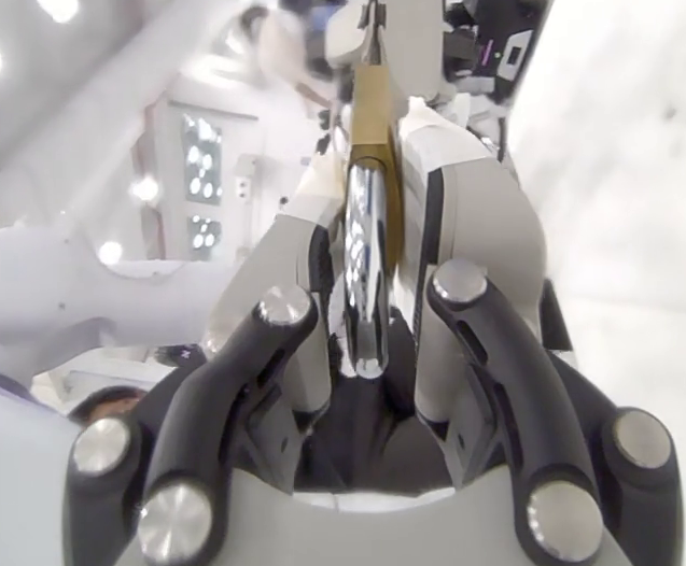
Which of the spot at pixel (x=434, y=221) or the spot at pixel (x=624, y=440) is the shorter distance from the camera? Reply in plain English.
Answer: Checking the spot at pixel (x=434, y=221) against the spot at pixel (x=624, y=440), the one with less depth is the spot at pixel (x=624, y=440).
Tell me if the spot at pixel (x=390, y=202) is farther away than the spot at pixel (x=479, y=336).
Answer: yes
The spot at pixel (x=591, y=541) is how far from the camera? Use mm. Reply in plain English.
Answer: The distance from the camera to the spot at pixel (x=591, y=541) is 60 millimeters.
